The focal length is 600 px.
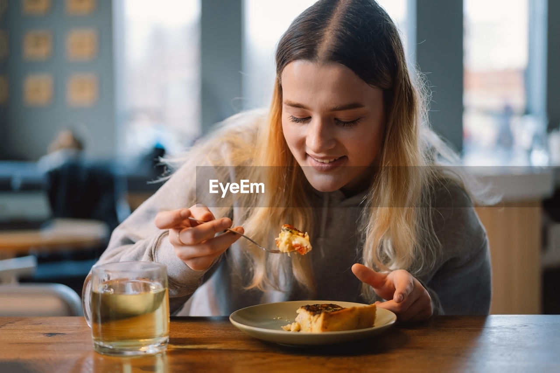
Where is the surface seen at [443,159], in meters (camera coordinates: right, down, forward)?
(0.34, -0.06, 1.24)

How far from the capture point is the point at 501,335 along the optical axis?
0.81 metres

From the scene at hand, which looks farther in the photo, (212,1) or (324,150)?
(212,1)

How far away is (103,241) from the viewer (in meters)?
2.48

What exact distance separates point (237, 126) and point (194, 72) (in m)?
4.22

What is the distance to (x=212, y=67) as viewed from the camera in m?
5.07

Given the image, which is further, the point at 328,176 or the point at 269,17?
the point at 269,17

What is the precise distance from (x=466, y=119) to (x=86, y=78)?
344cm

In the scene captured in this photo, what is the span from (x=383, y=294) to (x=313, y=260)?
10.1 inches

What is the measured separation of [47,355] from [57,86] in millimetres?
5250

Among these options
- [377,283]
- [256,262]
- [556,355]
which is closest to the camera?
[556,355]

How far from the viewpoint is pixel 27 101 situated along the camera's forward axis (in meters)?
5.56

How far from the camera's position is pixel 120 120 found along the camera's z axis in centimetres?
548

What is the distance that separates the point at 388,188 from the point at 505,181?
1171 millimetres

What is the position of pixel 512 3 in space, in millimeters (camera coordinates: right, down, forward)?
(1331, -1049, 3461)

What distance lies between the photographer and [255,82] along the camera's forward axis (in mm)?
4766

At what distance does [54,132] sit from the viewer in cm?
557

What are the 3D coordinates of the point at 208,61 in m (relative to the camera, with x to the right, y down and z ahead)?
(-0.61, -1.05, 5.09)

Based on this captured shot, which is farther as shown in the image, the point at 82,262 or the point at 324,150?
the point at 82,262

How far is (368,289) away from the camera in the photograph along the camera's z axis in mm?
1118

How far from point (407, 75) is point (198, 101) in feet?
14.1

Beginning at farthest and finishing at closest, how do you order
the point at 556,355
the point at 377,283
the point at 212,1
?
the point at 212,1, the point at 377,283, the point at 556,355

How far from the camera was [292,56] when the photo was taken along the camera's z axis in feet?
3.32
